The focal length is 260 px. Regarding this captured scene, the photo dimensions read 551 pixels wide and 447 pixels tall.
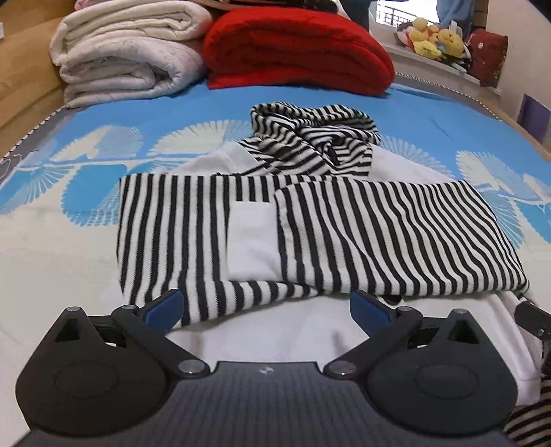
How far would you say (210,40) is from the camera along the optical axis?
52.1 cm

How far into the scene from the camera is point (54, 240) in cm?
25.6

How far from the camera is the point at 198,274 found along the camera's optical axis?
0.701 feet

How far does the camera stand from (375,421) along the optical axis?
39mm

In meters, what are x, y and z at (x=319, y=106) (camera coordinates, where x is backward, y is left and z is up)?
(-0.537, -0.114, 0.287)

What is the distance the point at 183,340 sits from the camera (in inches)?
7.44

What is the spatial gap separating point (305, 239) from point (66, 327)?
0.684ft

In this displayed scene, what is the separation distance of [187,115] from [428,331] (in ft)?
1.857

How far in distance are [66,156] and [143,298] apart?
45.3cm

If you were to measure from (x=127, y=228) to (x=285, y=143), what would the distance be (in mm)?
237

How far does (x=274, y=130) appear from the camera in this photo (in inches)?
14.28

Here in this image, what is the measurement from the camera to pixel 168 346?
0.067 meters

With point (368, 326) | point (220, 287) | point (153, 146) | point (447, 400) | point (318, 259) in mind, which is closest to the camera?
point (447, 400)

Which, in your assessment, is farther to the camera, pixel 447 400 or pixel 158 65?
pixel 158 65

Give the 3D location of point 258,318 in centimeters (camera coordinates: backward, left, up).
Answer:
(-20.2, 0.9, -7.4)

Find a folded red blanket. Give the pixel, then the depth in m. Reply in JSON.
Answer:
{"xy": [296, 52], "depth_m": 0.552}

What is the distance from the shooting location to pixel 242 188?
286 millimetres

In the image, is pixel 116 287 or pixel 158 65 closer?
pixel 116 287
